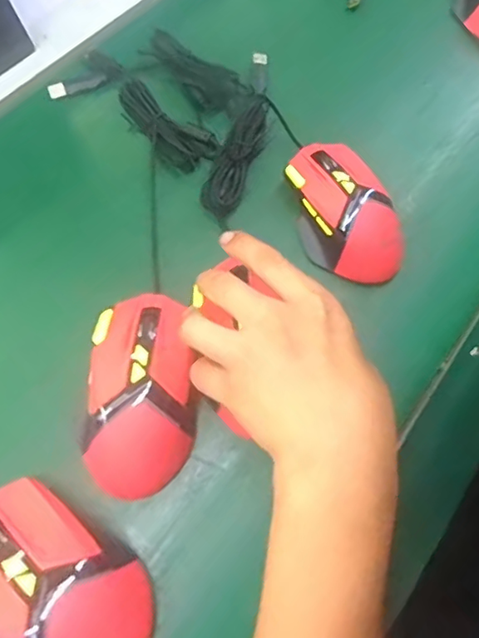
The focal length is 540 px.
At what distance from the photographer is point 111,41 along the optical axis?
18.20 inches

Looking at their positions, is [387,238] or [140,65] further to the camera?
[140,65]

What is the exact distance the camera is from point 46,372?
520 millimetres

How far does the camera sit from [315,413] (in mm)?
290

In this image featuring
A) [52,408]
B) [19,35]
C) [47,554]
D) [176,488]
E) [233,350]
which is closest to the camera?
[233,350]

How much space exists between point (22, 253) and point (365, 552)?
0.37 m

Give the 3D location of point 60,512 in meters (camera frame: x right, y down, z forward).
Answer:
(-0.098, 0.104, 0.362)

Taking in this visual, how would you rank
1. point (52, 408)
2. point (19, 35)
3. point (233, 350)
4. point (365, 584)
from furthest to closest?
point (52, 408) → point (19, 35) → point (233, 350) → point (365, 584)

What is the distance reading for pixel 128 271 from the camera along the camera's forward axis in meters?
0.53

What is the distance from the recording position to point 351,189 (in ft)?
1.27

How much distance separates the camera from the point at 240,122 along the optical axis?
428 mm

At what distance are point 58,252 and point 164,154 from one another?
5.51 inches

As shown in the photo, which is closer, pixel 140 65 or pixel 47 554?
pixel 47 554

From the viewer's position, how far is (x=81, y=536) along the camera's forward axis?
13.97 inches

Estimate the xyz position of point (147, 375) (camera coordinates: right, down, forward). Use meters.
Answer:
(-0.053, 0.030, 0.360)

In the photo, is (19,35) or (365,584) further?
(19,35)

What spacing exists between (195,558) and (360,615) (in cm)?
13.4

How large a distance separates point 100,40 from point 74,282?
0.22 metres

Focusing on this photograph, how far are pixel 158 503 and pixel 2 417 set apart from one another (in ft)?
0.61

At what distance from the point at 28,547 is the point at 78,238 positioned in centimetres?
25.8

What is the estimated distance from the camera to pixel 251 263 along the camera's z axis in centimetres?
33.8

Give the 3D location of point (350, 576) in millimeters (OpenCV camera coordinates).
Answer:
(54, 114, 276)

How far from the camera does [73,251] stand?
1.691 ft
